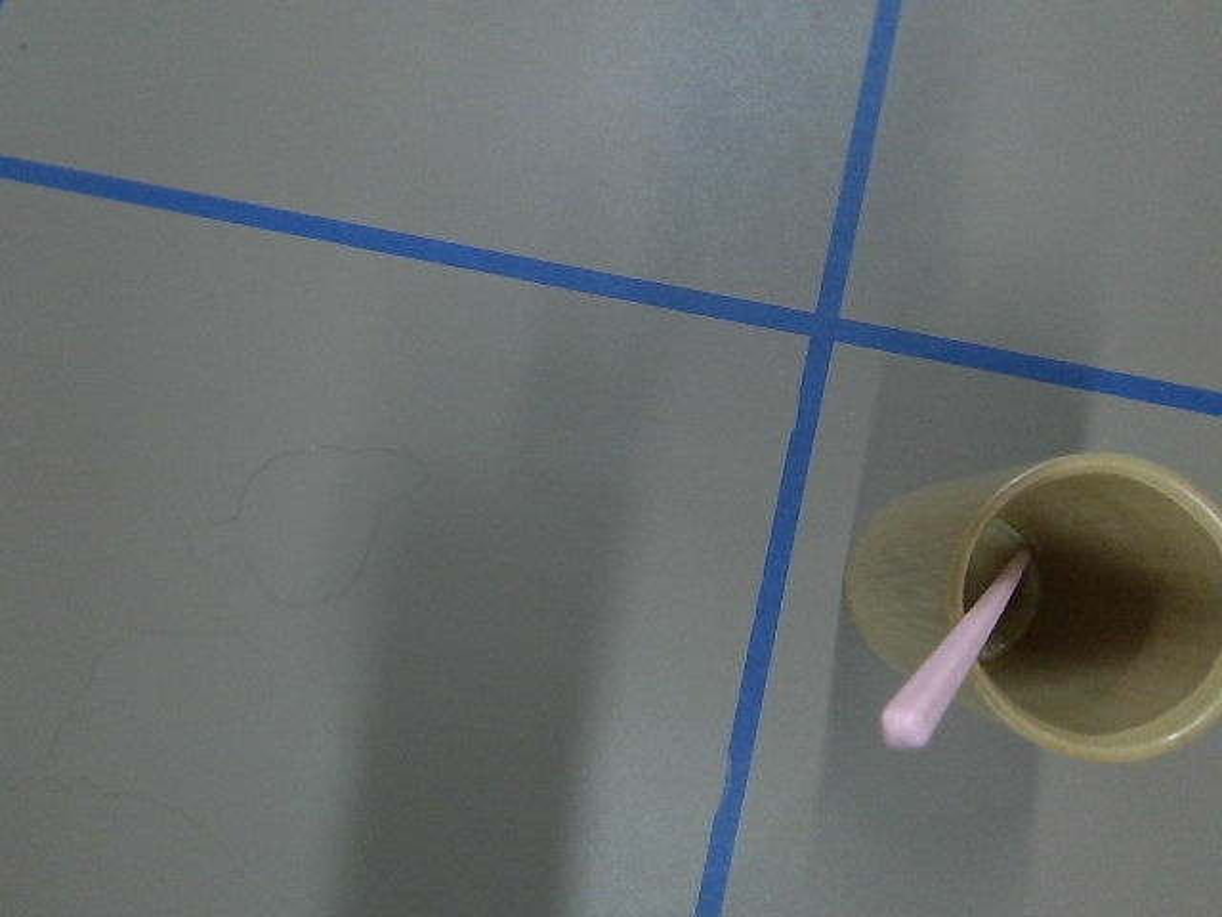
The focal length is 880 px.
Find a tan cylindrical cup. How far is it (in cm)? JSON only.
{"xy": [1100, 663], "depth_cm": 28.4}
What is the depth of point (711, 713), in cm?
36.2
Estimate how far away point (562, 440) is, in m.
0.374
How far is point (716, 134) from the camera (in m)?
0.382
